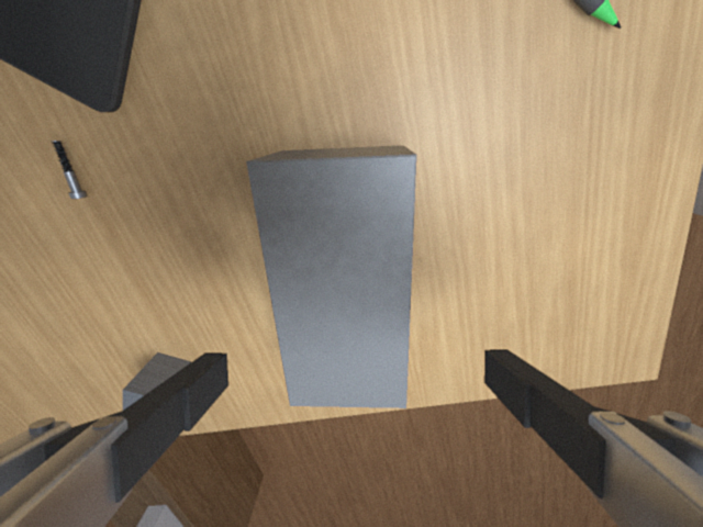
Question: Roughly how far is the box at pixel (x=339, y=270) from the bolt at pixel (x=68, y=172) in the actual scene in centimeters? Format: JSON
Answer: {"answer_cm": 19.3}

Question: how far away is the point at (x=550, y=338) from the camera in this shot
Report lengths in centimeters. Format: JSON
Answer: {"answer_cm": 23.7}

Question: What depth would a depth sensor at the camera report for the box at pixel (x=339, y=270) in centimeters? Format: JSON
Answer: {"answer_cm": 15.5}

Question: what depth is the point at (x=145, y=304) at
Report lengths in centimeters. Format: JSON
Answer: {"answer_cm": 24.7}

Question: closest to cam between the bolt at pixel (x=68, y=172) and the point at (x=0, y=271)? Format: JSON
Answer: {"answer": "bolt at pixel (x=68, y=172)"}

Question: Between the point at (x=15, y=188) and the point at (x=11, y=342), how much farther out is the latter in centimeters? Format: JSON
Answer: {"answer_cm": 6.1}

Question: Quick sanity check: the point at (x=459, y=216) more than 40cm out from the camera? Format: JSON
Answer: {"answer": false}

